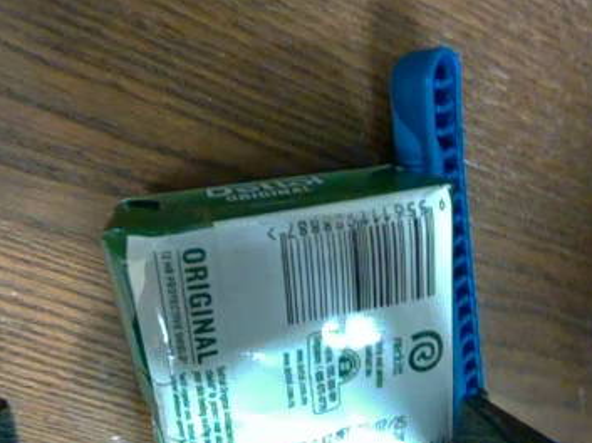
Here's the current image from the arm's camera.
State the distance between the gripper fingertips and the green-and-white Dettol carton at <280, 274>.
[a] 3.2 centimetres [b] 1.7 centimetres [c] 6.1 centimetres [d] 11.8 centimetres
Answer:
a
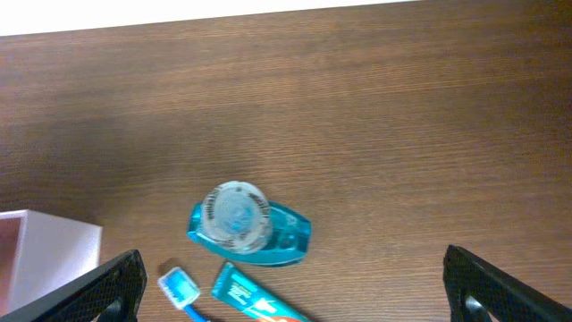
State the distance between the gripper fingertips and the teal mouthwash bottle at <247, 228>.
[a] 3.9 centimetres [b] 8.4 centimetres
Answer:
a
